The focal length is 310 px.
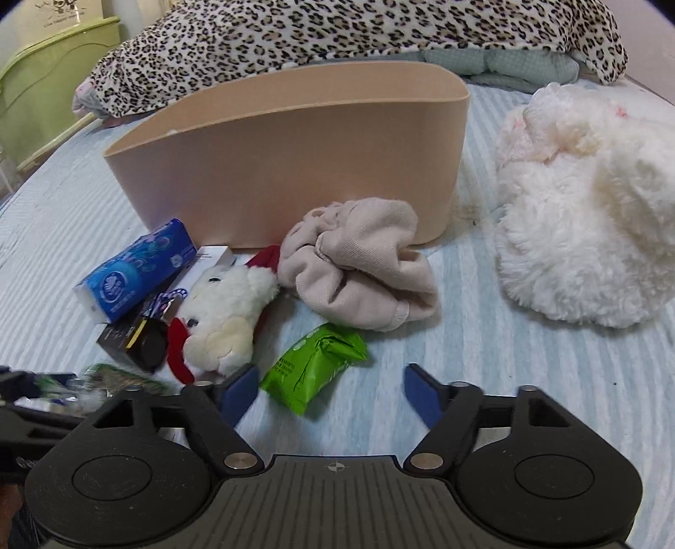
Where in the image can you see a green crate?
[42, 93]

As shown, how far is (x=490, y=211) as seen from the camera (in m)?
0.254

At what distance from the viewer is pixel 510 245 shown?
17.5 centimetres

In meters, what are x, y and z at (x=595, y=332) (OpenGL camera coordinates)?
(0.184, -0.025, -0.167)

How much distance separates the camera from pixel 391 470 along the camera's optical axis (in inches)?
2.19

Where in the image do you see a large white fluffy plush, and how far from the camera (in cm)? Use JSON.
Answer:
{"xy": [591, 220], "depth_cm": 14.1}

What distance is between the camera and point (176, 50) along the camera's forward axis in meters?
0.528

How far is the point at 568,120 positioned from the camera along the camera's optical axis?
0.151 meters

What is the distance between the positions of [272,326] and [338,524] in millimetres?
166

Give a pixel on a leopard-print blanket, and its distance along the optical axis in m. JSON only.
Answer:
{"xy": [337, 30], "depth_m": 0.466}

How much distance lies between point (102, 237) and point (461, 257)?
389mm

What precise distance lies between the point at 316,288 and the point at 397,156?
90 millimetres

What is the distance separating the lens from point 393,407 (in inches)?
6.39

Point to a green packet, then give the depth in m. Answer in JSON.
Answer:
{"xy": [317, 367], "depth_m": 0.159}

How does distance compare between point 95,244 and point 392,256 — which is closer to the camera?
point 392,256

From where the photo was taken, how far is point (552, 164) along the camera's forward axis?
0.588 feet

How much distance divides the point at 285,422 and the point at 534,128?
264 millimetres

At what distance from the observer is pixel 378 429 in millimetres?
156

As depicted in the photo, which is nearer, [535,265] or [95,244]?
[535,265]

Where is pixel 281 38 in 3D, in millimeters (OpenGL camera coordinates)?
(-115, 542, -491)

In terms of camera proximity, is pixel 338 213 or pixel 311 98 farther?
pixel 311 98

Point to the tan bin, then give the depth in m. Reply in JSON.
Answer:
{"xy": [295, 152], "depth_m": 0.171}
